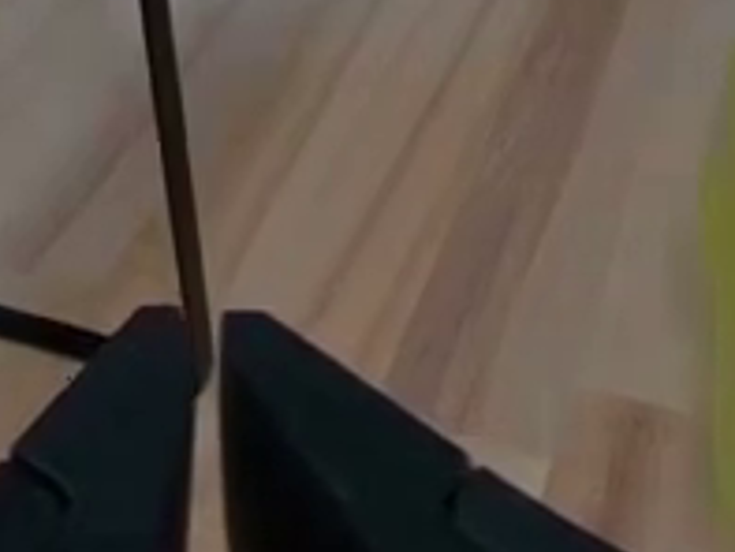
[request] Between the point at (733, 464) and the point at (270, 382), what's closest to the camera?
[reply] The point at (270, 382).
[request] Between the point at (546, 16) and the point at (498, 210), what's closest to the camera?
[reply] The point at (498, 210).
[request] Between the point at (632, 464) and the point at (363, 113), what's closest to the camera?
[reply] The point at (632, 464).
